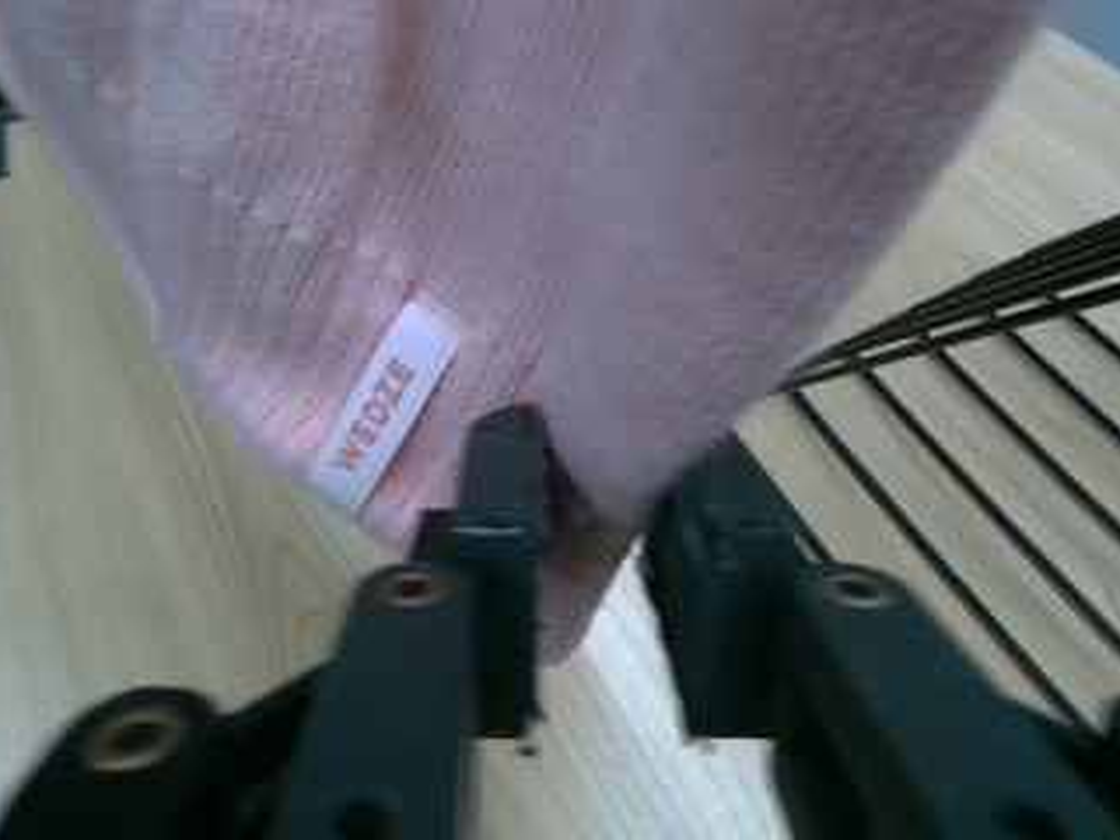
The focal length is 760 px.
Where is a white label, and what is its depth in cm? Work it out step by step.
Location: (386, 411)
Edge pixels: (353, 386), (414, 422)
Size in pixels = √((414 - 353)² + (422 - 386)²) = 71 px
True size ≈ 1.2 cm
Depth = focal length × true size / size in pixels = 760 × 1.2 / 71 = 12.8 cm
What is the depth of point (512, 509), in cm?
7.8
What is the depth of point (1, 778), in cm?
22.4
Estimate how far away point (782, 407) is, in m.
0.289
